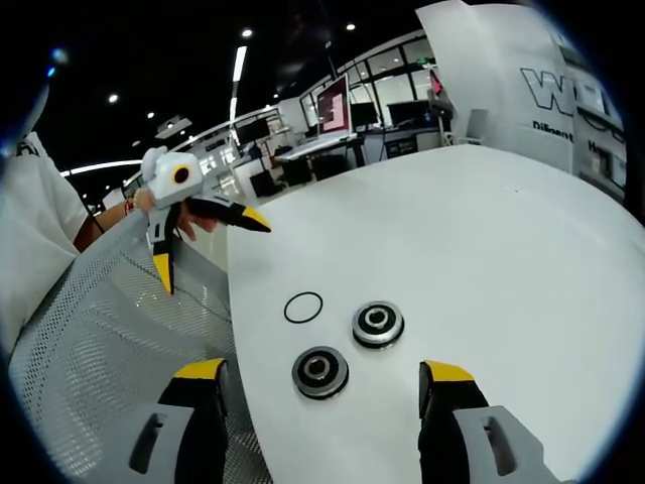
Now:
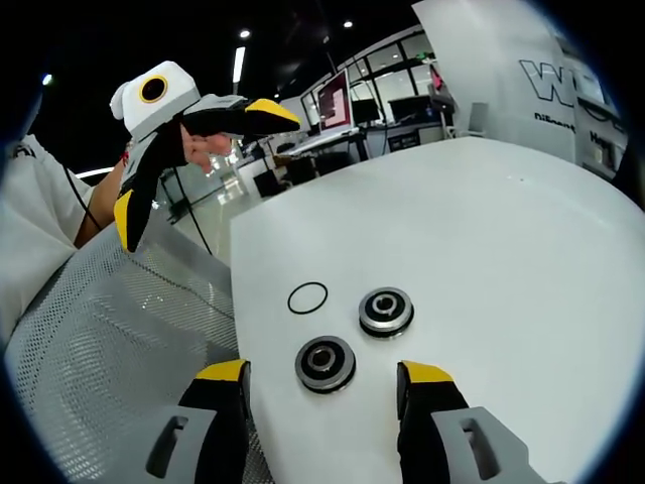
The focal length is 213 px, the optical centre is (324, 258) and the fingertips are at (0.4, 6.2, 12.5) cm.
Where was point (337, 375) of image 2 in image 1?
[331, 384]
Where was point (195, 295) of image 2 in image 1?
[186, 294]
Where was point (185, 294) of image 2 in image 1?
[178, 294]
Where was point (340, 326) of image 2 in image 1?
[334, 336]
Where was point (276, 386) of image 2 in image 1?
[274, 393]
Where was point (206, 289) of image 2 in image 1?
[199, 290]
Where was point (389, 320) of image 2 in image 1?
[381, 333]
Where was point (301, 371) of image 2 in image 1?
[298, 379]
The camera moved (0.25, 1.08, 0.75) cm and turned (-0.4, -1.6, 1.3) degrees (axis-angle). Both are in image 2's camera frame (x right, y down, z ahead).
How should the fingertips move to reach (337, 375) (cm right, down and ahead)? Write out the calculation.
Same point in image 1: (331, 384)
Lens distortion: too large to triangulate
Depth ~ 12.4 cm
Right of the camera ~ 0.9 cm
Down from the camera ~ 7.6 cm
Offset = (right, down, depth) - fingertips = (0.9, 7.6, 12.4) - (0.4, 6.2, 12.5) = (0.5, 1.4, -0.1) cm
Between the fingers? maybe
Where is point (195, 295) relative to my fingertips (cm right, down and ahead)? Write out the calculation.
Same point in image 1: (186, 294)
Lens distortion: too large to triangulate
Depth ~ 23.5 cm
Right of the camera ~ -16.6 cm
Down from the camera ~ 4.7 cm
Offset = (right, down, depth) - fingertips = (-16.6, 4.7, 23.5) - (0.4, 6.2, 12.5) = (-17.0, -1.5, 11.0) cm
Between the fingers? no
